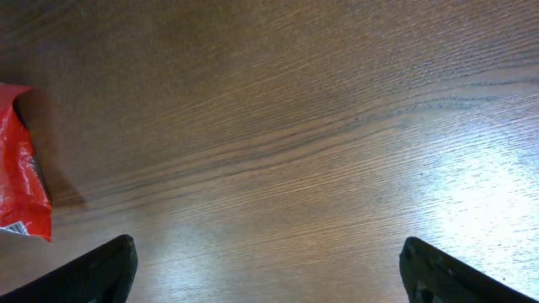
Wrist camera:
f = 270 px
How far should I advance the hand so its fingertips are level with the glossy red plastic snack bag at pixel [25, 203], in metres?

0.154 m

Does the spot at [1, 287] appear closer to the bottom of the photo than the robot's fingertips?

yes

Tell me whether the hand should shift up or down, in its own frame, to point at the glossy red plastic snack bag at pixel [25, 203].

down

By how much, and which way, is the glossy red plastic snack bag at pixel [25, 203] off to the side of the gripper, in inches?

left: 9.7 in

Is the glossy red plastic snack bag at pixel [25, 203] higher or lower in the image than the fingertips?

higher

